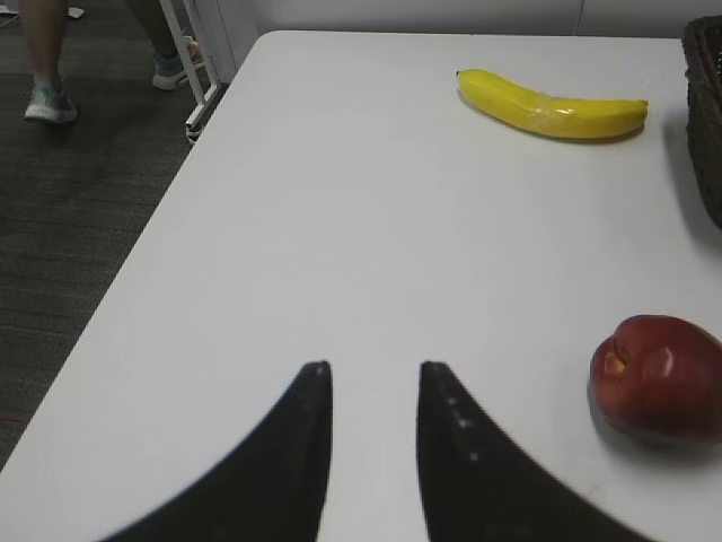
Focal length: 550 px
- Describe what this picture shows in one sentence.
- A black two-fingered gripper is over a white table with a yellow banana, a round red fruit and part of a dark basket, while someone's legs are visible in the background.
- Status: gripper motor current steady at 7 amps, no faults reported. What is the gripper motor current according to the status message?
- 7 amps
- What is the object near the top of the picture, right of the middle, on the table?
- It is a yellow banana.
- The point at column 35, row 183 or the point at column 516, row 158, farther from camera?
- The point at column 35, row 183.
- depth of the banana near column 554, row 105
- 0.470 m.
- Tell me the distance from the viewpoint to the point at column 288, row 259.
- 0.425 m.
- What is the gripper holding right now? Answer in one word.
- Nothing
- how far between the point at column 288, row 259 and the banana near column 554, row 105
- 0.258 m.
